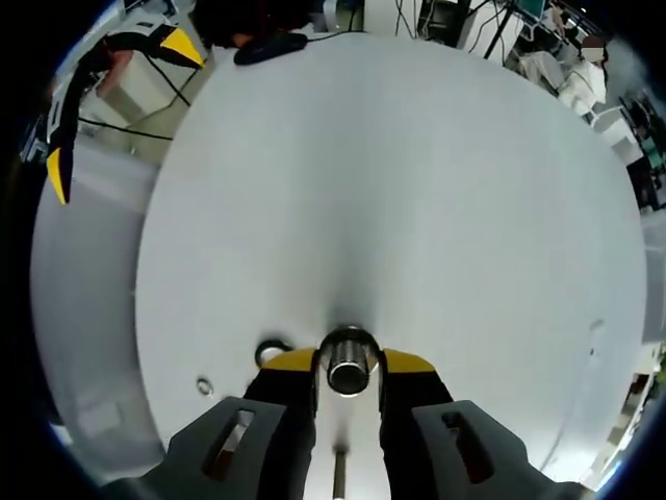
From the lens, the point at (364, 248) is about 16.0 cm away.
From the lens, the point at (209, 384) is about 14.7 cm away.
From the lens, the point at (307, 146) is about 17.7 cm away.
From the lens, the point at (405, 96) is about 18.4 cm away.
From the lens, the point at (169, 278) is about 16.4 cm away.
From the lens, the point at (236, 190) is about 17.3 cm away.
